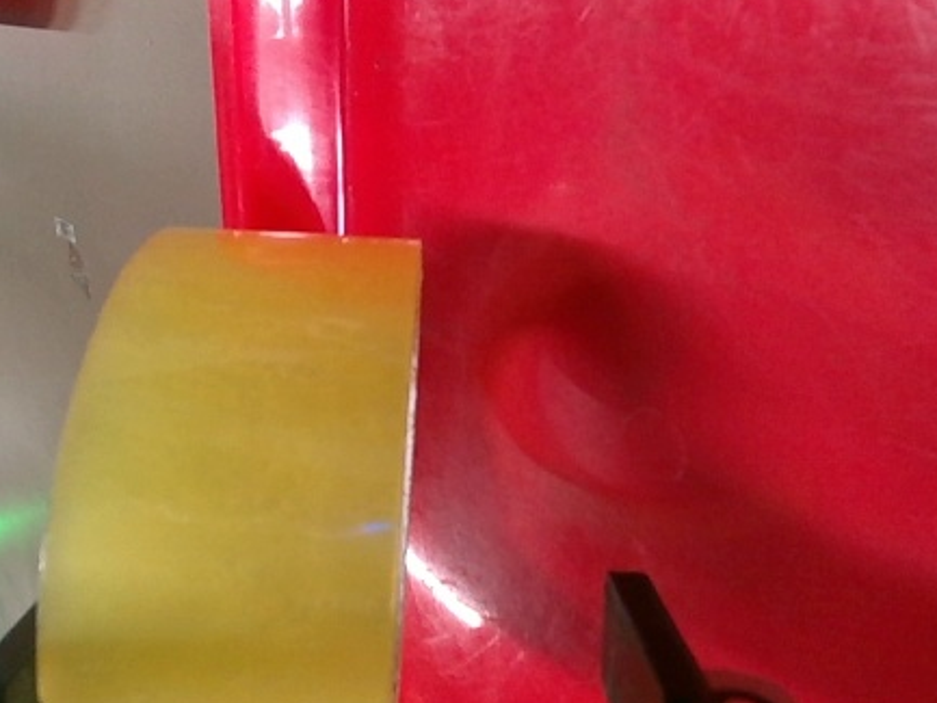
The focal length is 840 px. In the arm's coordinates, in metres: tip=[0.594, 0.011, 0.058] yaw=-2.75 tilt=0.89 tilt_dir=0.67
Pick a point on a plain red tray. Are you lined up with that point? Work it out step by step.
Plain red tray: pixel (710, 55)
Going straight down, the gripper lands at: (566, 478)
Gap right in the picture ≈ 0.028 m
Gap up in the picture ≈ 0.100 m
Picture right, in the arm's axes = (cos(yaw), sin(yaw)) = (cos(-2.75), sin(-2.75)) = (-0.924, -0.382)
Picture up, in the arm's axes = (-sin(yaw), cos(yaw)) = (0.382, -0.924)
Move = gap right × picture right + gap up × picture up = 0.028 × (-0.924, -0.382) + 0.100 × (0.382, -0.924) = (0.012, -0.103) m
New position = tip + move = (0.594, 0.011) + (0.012, -0.103) = (0.606, -0.092) m
Distance to move = √(0.012² + (-0.103)²) = 0.104 m
Lined up (within 0.02 m)? 0.104 ≥ 0.02, so no
